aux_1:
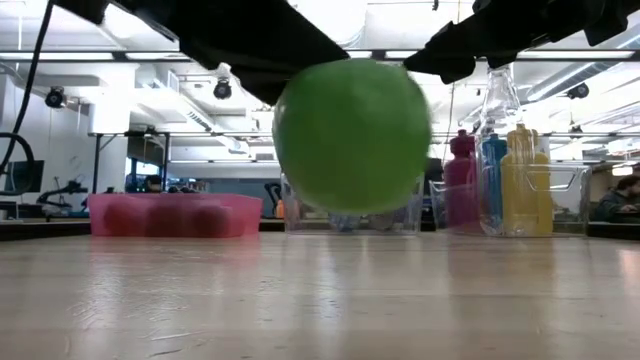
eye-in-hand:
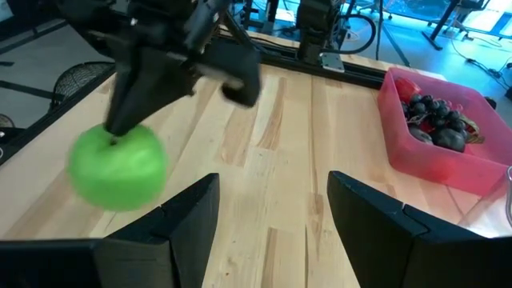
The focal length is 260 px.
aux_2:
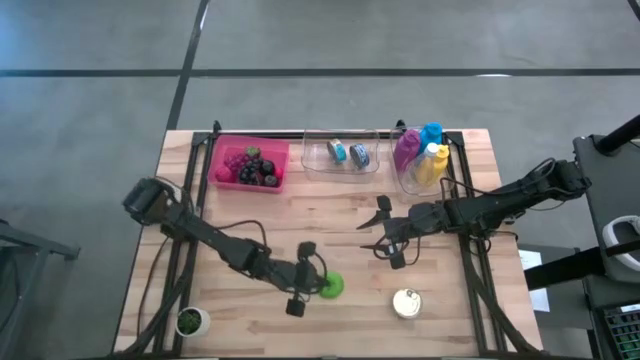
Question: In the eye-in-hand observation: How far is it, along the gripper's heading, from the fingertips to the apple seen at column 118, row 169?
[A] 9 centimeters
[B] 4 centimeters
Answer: A

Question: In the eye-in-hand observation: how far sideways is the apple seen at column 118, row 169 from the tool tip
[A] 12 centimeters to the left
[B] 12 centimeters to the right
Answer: A

